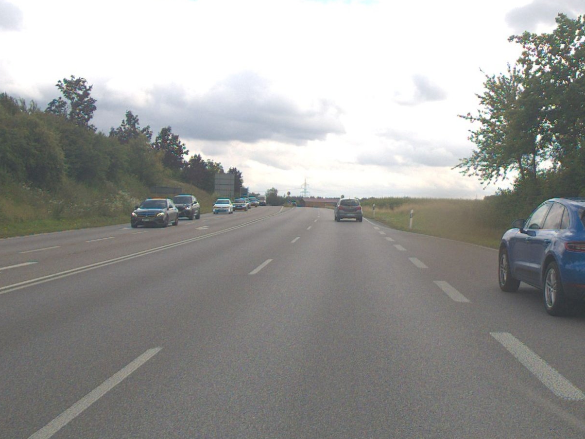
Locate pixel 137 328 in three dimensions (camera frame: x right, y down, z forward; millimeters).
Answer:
(-1802, 1217, 9419)

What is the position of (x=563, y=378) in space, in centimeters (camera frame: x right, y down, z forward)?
(235, 132, 666)

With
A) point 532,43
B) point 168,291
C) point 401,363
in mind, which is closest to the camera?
point 401,363

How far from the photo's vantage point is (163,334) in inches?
352

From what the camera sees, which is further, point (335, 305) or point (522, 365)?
point (335, 305)

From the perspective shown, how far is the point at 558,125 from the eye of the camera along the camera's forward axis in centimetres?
3659

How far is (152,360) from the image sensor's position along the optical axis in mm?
7506

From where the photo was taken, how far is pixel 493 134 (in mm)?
41978

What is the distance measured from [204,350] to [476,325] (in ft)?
11.6

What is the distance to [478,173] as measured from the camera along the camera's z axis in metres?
42.2

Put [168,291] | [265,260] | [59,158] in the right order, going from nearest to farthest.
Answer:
1. [168,291]
2. [265,260]
3. [59,158]

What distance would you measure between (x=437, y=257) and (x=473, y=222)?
68.5 feet

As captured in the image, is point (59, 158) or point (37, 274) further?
point (59, 158)

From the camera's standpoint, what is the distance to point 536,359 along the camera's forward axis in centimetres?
752

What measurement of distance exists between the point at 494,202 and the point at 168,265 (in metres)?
25.5

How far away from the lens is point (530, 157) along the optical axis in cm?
3817

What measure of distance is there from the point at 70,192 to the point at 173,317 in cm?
4517

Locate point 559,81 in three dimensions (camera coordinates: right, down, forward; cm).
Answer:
(1232, -607, 3529)

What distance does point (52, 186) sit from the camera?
165 ft

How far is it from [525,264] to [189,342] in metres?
6.24

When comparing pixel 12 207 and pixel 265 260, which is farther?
pixel 12 207

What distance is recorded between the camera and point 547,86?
112ft

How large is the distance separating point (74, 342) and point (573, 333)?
222 inches
